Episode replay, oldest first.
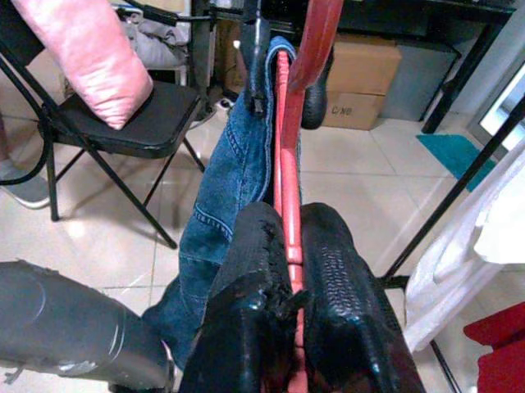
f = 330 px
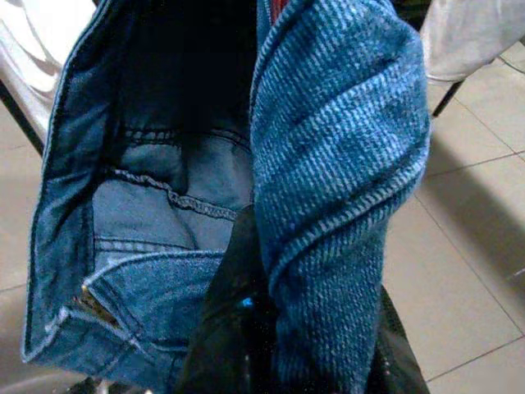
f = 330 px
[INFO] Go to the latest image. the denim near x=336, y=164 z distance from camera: 5.4 centimetres
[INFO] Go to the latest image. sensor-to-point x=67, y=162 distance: 15.0 centimetres
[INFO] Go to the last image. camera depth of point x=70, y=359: 13.1 centimetres
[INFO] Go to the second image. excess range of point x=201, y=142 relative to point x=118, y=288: 6.1 centimetres
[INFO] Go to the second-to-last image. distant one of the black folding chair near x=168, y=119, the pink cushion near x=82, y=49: the black folding chair
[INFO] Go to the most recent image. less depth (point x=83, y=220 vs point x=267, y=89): point x=267, y=89
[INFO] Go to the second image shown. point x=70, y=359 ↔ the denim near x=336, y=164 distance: 13.6 centimetres
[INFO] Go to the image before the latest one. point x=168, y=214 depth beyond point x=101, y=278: 18.6 centimetres
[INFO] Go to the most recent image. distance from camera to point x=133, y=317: 12.2 centimetres
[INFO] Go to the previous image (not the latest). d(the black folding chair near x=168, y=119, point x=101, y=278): 48.7 centimetres
